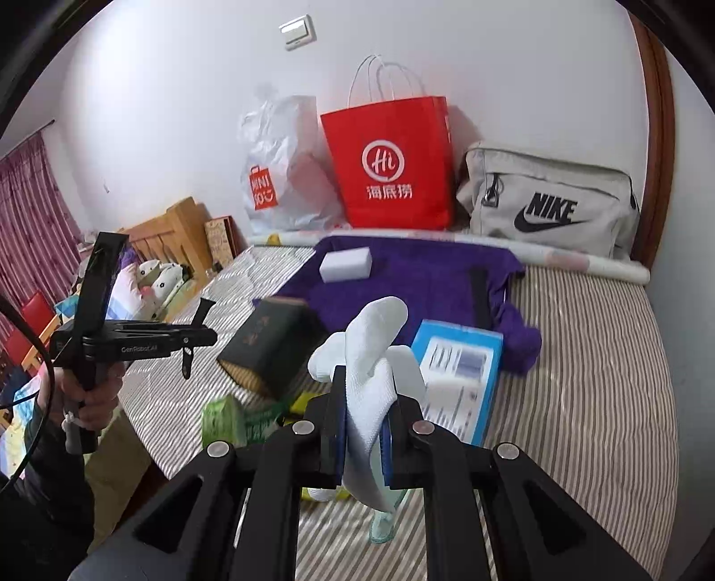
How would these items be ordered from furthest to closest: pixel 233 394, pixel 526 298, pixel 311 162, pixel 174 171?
pixel 174 171
pixel 311 162
pixel 526 298
pixel 233 394

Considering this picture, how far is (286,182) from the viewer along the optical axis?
519 mm

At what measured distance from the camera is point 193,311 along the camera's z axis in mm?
514

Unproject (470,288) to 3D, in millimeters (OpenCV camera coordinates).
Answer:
(160, -24, 388)

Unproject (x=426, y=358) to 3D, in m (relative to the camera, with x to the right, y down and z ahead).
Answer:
(0.059, 0.050, 0.249)

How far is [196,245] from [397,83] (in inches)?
36.87

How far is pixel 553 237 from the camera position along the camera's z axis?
37.5 centimetres

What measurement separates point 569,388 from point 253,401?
15.18 inches

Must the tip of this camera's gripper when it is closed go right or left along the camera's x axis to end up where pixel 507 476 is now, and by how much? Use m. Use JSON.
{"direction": "right", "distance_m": 0.035}

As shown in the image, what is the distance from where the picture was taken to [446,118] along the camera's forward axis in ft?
1.418

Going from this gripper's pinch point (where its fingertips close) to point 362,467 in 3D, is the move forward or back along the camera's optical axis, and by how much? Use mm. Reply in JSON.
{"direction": "back", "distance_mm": 42}

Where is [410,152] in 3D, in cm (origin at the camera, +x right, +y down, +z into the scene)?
(8.7, -27.6, 44.2)

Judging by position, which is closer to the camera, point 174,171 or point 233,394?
point 233,394

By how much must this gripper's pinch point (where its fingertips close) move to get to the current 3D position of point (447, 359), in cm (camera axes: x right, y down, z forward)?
(7.7, 1.5, 11.3)

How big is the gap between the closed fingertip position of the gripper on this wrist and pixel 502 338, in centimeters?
18.5

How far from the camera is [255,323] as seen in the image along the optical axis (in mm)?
334

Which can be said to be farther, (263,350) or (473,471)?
(263,350)

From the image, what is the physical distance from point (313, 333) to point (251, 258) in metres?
0.375

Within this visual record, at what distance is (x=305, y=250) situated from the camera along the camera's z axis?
23.48 inches

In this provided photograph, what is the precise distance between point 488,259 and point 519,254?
6.3cm

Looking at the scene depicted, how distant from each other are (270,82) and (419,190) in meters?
0.507

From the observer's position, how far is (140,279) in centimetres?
103.8

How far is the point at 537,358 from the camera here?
281 millimetres

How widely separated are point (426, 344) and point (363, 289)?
0.643ft

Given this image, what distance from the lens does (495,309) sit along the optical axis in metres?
0.334

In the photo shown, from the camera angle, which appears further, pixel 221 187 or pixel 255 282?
pixel 221 187

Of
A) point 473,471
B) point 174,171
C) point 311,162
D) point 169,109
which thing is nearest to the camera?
point 473,471
